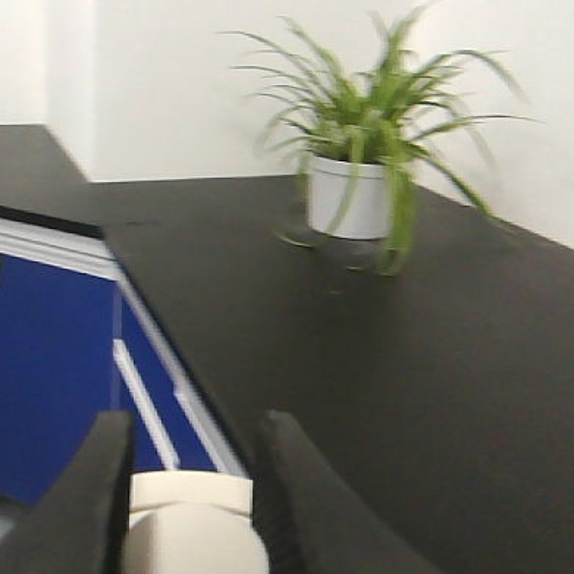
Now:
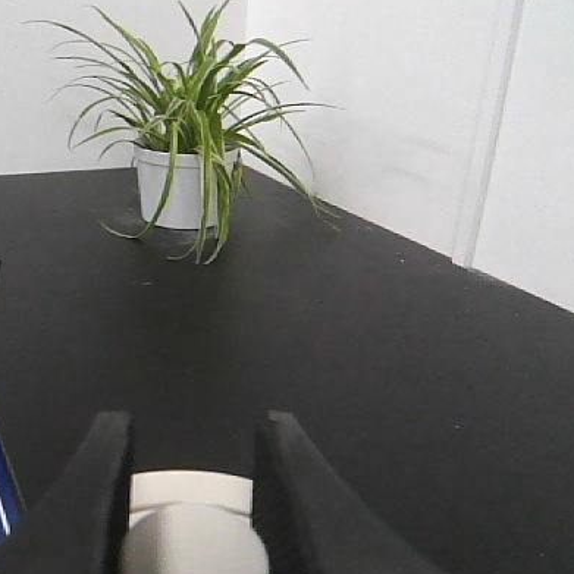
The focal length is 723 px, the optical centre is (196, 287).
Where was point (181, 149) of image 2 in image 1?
[364, 158]
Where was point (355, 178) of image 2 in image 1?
[535, 194]
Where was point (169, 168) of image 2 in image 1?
[350, 177]
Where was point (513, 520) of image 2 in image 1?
out of view
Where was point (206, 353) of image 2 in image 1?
[415, 366]
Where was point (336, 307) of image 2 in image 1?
[540, 327]
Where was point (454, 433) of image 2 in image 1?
out of view
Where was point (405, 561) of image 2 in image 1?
on the gripper
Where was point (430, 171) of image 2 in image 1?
out of view
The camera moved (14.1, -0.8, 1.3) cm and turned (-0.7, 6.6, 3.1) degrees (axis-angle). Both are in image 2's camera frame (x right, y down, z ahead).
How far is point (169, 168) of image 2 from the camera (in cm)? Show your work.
Same point in image 1: (350, 177)
Lens distortion: small
Corrected for the turn = (350, 177) rotated by (0.7, -6.6, -3.1) degrees = (259, 164)
Disparity in x = 259 - 169 = 90 px
Pixels from centre = 259 - 196 = 63 px
Depth = (focal length × move right - pixels from centre × move ahead) / disparity = (723 × 14.1 - 63 × 1.3) / 90 = (10194.3 - 81.9) / 90 = 10112.4 / 90 = 112.4 cm
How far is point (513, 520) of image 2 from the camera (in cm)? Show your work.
Same point in image 1: out of view, so can't triangulate
Estimated depth ≈ 57.9 cm
